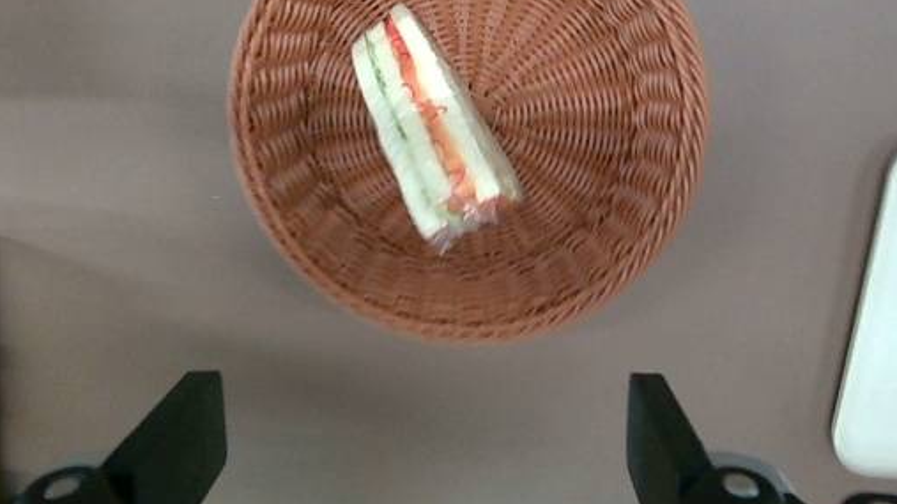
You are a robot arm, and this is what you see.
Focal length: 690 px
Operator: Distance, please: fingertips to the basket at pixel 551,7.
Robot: 32.4 centimetres
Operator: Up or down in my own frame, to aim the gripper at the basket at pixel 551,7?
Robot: Up
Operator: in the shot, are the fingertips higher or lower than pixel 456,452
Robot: Higher
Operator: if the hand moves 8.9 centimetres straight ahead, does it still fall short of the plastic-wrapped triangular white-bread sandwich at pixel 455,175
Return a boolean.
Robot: True
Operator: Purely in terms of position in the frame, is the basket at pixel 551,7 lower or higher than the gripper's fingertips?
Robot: Higher
